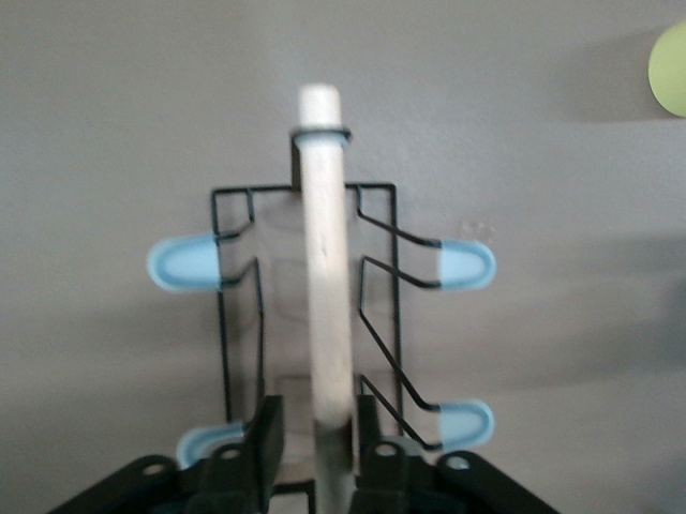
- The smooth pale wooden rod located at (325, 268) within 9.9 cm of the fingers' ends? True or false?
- True.
